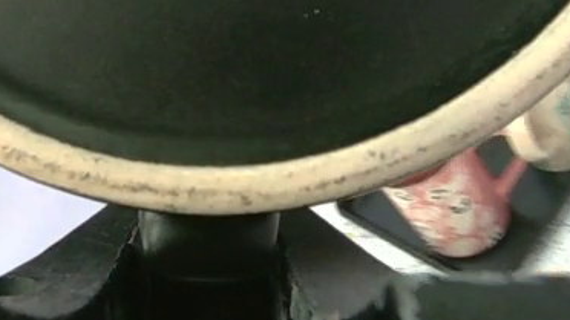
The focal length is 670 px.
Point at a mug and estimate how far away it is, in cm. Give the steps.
Position in the image: (455, 202)
Edges: (414, 229), (517, 181)
Size in the image = √((517 − 414)² + (229 − 181)²) = 114 px
Physical size ≈ 10.3 cm
Depth = focal length × physical size ÷ size in the image = 670 × 10.3 ÷ 114 = 60.5 cm
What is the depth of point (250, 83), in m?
0.08
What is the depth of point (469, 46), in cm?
8.1
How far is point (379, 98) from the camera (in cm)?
8.1
